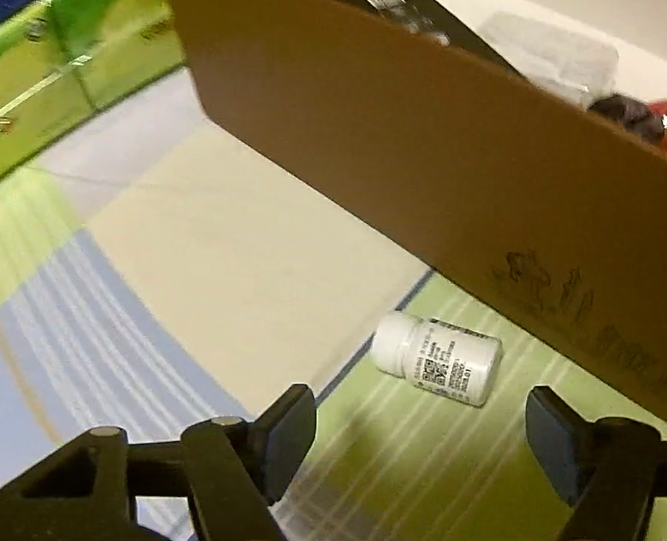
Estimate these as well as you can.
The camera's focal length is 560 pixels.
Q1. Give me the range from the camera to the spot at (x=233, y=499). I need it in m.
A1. 0.077 m

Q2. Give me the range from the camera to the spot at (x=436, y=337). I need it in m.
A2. 0.204 m

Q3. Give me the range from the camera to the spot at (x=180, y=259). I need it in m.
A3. 0.271 m

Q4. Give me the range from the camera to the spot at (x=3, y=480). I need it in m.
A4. 0.214 m

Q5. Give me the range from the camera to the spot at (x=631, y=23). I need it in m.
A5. 0.318 m

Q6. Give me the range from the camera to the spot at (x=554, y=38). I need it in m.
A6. 0.296 m

